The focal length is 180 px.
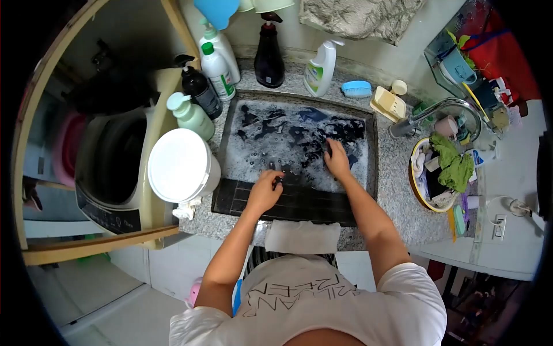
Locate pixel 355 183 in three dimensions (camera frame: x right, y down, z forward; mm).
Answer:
(196, 20, 442)

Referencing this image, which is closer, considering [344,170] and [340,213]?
[344,170]

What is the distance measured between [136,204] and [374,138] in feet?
2.507

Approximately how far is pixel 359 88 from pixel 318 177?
1.094 feet

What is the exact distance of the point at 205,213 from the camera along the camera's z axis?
1.541 feet

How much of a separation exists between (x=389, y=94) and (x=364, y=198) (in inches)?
16.10

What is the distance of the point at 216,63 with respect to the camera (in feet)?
1.151

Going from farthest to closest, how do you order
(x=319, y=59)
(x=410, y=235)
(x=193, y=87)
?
(x=410, y=235) → (x=319, y=59) → (x=193, y=87)

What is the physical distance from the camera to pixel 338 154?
50.7 cm

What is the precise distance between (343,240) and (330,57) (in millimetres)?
501

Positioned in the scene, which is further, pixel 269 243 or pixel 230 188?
pixel 230 188

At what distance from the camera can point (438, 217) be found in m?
0.505

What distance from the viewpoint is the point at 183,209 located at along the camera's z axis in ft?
1.508

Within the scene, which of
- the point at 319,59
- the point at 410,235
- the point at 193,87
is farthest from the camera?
the point at 410,235

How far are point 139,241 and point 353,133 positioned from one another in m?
0.757

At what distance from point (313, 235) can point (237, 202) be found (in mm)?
248

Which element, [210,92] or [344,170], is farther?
[344,170]

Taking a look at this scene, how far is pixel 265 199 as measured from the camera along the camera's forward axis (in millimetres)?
408

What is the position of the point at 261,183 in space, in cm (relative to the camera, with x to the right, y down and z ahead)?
(-4.9, 1.9, 43.7)

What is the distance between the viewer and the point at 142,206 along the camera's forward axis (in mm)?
342

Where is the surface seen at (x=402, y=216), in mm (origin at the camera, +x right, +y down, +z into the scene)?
(417, 139, 498)

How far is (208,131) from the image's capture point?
46.7 cm

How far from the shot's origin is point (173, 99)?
309mm
